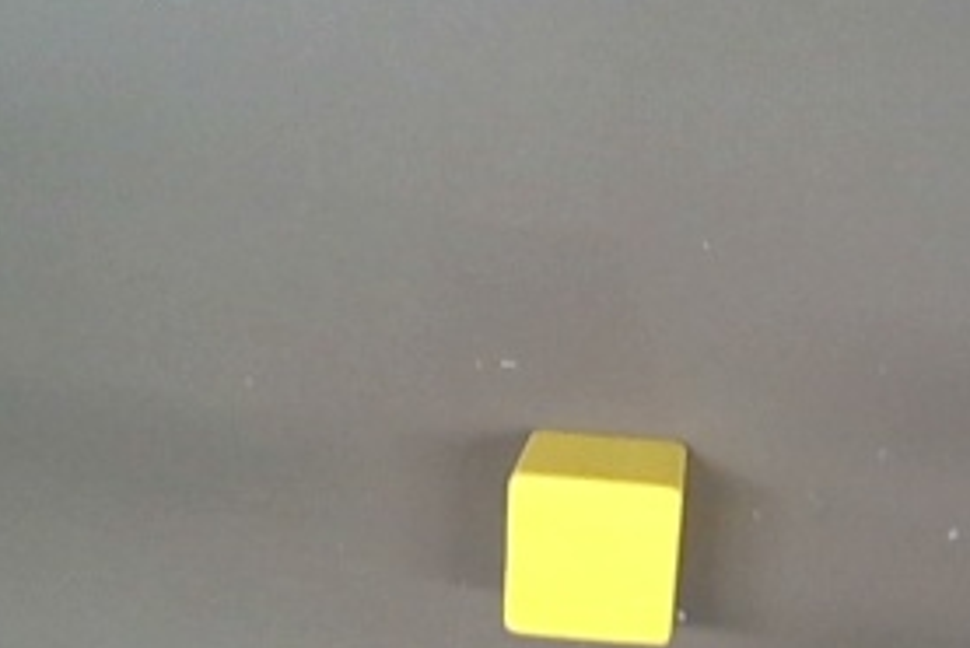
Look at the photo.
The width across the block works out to 2.0 in.
